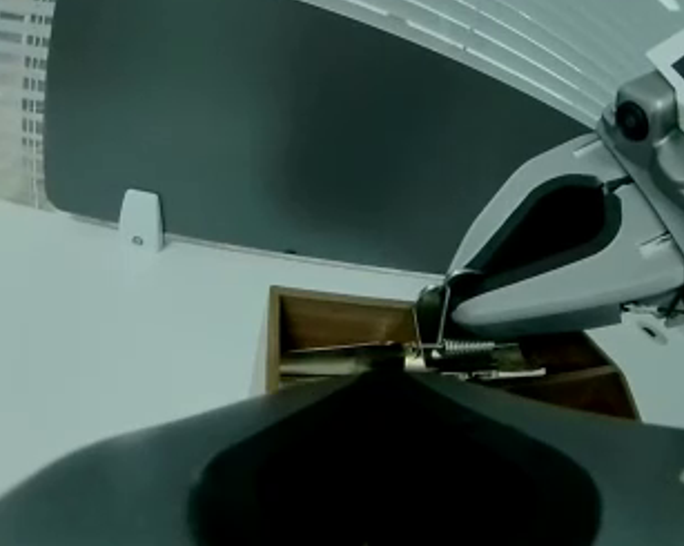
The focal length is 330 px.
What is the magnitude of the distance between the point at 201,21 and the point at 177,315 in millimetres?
245

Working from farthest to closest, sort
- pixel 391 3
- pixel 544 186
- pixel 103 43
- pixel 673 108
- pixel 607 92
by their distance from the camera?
pixel 607 92
pixel 391 3
pixel 103 43
pixel 544 186
pixel 673 108

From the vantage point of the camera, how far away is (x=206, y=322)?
0.947 feet

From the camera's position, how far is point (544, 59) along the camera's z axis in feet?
0.994

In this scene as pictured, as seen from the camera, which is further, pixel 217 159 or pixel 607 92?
pixel 607 92

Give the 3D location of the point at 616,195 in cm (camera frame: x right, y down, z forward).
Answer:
(12.0, -3.0, 11.6)

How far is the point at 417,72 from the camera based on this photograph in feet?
0.861

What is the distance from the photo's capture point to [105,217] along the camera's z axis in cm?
31.3

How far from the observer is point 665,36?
288mm

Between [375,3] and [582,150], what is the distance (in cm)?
24.6

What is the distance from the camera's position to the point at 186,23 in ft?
0.711

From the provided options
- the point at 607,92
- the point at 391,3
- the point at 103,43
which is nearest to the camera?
the point at 103,43

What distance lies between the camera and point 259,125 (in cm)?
27.8

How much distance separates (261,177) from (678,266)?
1.020 ft

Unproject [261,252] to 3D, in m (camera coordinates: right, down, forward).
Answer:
(-0.087, -0.020, 0.364)

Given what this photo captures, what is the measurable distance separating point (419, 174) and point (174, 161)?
24.0 centimetres

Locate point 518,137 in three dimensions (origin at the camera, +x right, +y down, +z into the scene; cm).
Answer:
(19.1, -14.5, 31.4)

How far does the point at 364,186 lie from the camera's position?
328mm

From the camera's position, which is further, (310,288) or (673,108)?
(310,288)

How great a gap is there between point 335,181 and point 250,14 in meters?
0.169

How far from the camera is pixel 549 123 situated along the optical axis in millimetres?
307

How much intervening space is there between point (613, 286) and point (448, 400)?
3.20 inches

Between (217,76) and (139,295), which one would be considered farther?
(139,295)
